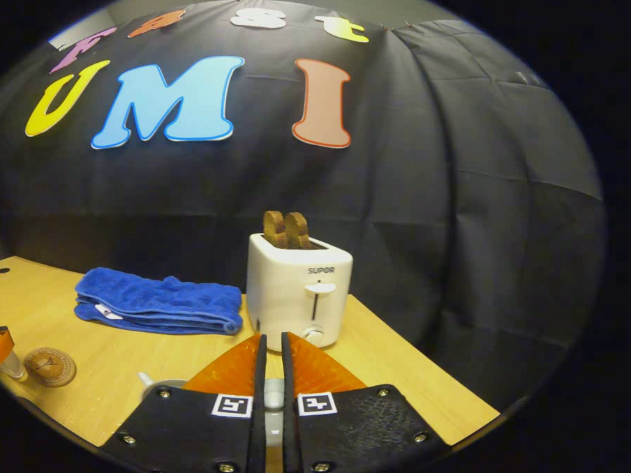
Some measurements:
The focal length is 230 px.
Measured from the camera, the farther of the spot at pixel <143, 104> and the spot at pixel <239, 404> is the spot at pixel <143, 104>.
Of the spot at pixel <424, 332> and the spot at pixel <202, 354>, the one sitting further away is the spot at pixel <424, 332>.
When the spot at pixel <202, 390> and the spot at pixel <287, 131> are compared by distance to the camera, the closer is the spot at pixel <202, 390>.
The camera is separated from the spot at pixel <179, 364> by 7.7 inches.
